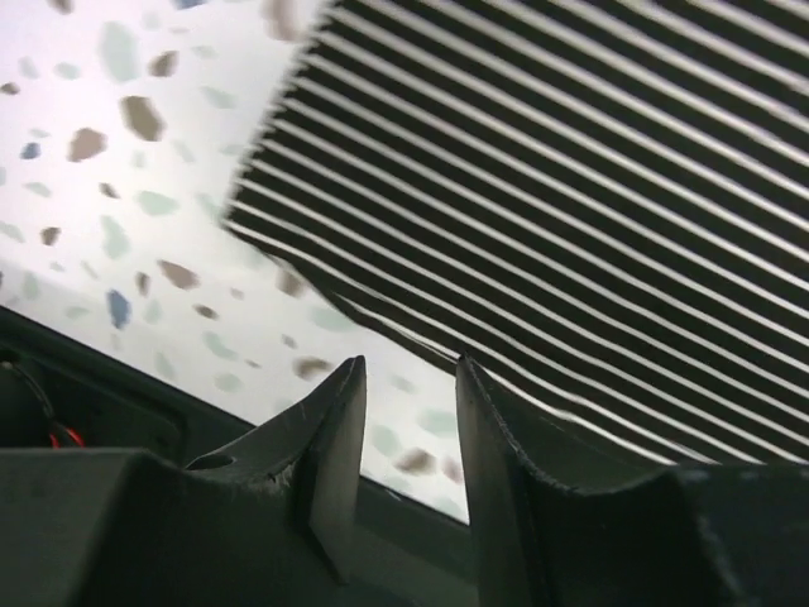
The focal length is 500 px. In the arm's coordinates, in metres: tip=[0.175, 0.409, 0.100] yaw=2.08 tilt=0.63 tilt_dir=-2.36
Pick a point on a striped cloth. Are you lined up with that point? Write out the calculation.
Striped cloth: pixel (551, 190)
Going straight down, the gripper lands at: (446, 303)
Error right in the image ≈ 0.042 m
Error up in the image ≈ 0.051 m
Image right, in the arm's axes = (cos(yaw), sin(yaw)) = (cos(2.08), sin(2.08)) = (-0.487, 0.873)
Image up, in the arm's axes = (-sin(yaw), cos(yaw)) = (-0.873, -0.487)
Move = error right * image right + error up * image up = 0.042 * (-0.487, 0.873) + 0.051 * (-0.873, -0.487) = (-0.065, 0.012) m
New position = tip + move = (0.175, 0.409) + (-0.065, 0.012) = (0.110, 0.421) m
Length of the move = sqrt((-0.065)^2 + 0.012^2) = 0.066 m
Lined up (within 0.02 m)? 0.066 >= 0.02, so no
